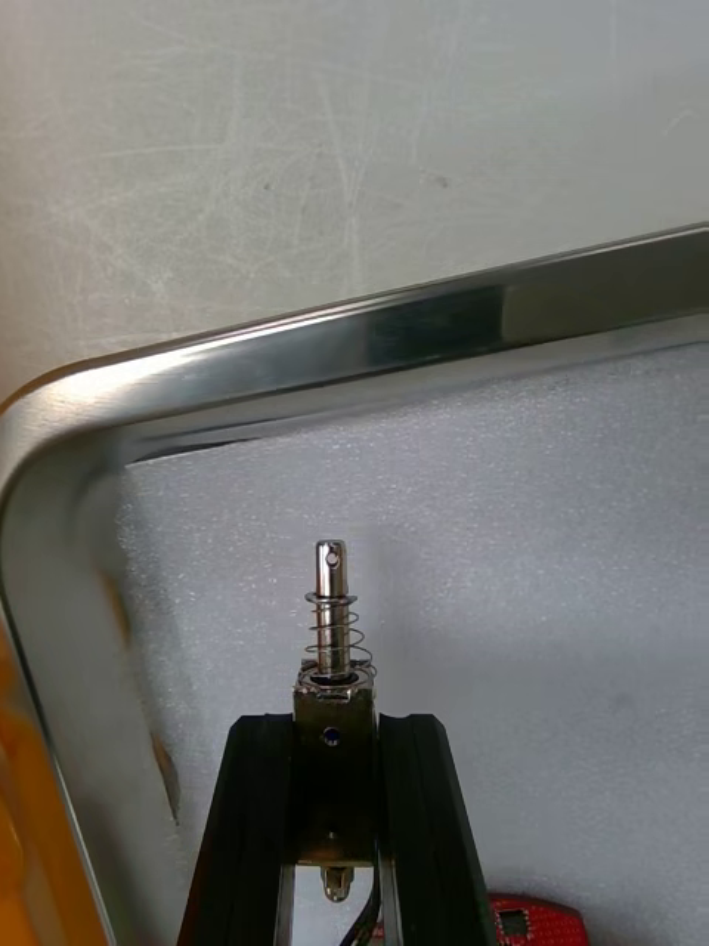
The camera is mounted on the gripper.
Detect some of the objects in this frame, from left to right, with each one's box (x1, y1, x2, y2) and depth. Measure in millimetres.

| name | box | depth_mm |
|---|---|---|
| stainless steel tray | [0, 229, 709, 946] | 117 |
| white foam sheet | [121, 346, 709, 946] | 120 |
| red circuit board | [490, 894, 589, 946] | 132 |

